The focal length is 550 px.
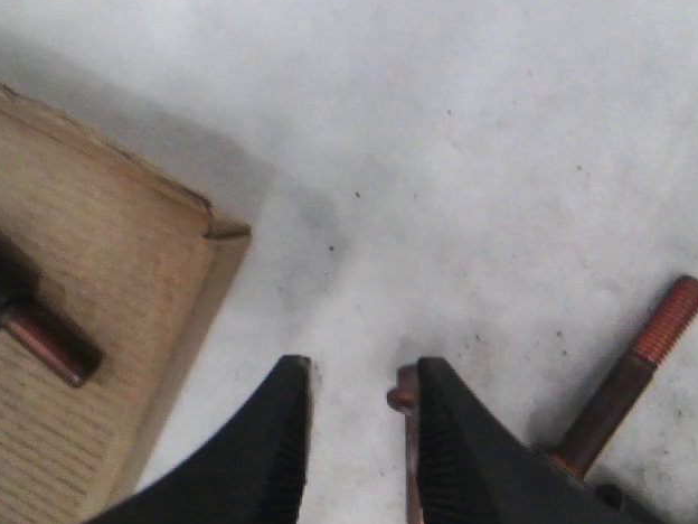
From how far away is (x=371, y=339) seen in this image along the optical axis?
17.2cm

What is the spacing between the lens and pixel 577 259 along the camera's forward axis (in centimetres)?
16.6

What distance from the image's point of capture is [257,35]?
0.165 meters

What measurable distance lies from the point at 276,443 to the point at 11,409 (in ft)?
0.460

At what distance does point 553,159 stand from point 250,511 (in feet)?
0.444

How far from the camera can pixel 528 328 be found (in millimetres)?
169

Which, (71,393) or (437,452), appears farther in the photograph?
(71,393)

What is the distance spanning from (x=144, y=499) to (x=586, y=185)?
0.473 feet

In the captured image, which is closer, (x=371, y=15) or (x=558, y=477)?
(x=558, y=477)

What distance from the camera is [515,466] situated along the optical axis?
3.02 inches

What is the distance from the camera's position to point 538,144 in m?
0.163

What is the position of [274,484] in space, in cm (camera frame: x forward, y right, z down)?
(7.8, -1.0, 3.1)

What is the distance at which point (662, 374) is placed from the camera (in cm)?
16.7

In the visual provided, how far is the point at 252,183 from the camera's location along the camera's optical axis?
170 mm

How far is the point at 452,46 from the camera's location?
6.37 inches

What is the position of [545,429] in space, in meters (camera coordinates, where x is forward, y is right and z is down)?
(0.171, 0.059, 0.051)

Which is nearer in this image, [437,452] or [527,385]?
[437,452]

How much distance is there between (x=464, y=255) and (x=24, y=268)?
0.137 m

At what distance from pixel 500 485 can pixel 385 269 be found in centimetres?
10.2

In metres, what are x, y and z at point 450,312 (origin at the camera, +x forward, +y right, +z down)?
(0.170, 0.031, 0.016)
